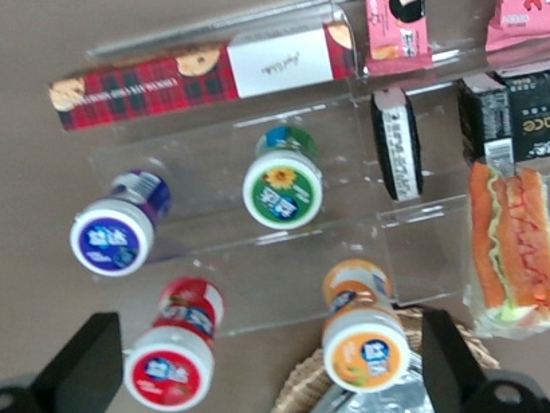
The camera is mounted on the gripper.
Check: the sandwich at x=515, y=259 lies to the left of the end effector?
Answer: No.
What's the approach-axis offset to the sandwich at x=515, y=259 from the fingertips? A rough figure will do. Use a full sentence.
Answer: Moving straight along its axis, the tool tip reaches the level of the sandwich at x=515, y=259 after 15 cm.
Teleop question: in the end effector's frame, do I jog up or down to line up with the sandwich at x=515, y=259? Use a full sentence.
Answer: For pointing at the sandwich at x=515, y=259, the required vertical shift in the gripper's frame is down.
